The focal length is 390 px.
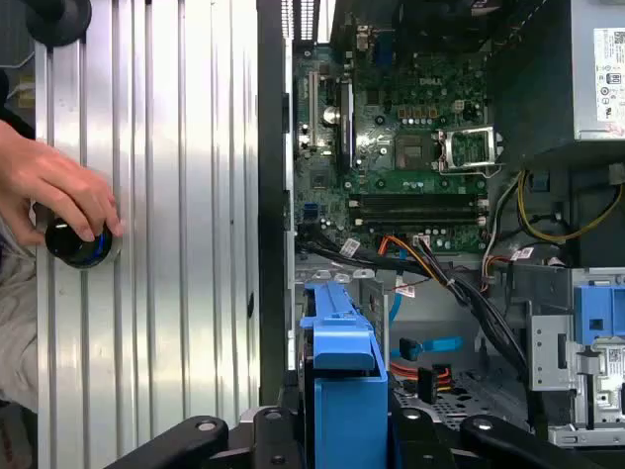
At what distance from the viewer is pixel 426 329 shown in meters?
0.473

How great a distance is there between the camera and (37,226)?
1.402ft

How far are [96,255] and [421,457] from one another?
441mm

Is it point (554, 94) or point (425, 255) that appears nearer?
point (554, 94)

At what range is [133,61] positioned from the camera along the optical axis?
47.4 cm

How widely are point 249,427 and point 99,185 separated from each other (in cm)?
39.5

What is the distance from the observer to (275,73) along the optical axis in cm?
29.9

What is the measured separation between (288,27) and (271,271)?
284 millimetres

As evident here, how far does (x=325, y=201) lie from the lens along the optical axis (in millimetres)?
456

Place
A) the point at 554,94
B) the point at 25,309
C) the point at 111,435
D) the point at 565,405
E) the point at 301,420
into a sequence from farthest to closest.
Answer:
the point at 25,309
the point at 111,435
the point at 554,94
the point at 565,405
the point at 301,420

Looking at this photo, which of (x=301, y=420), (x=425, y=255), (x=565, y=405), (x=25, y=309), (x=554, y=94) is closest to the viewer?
(x=301, y=420)

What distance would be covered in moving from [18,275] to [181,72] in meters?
0.483

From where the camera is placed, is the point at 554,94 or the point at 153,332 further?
the point at 153,332

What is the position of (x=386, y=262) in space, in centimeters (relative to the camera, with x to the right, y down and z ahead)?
(7.4, 2.8, 39.3)

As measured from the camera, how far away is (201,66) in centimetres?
47.6

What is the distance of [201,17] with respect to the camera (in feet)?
1.571

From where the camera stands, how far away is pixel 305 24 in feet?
1.392

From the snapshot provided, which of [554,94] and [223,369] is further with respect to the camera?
[223,369]

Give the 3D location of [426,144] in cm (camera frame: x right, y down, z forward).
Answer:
(13.4, -10.5, 46.0)

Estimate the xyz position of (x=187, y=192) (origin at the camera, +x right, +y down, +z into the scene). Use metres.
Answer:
(-0.151, -0.051, 0.472)

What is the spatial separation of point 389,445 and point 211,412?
0.413 m

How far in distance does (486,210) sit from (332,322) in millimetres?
375

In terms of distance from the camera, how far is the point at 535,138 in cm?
37.7
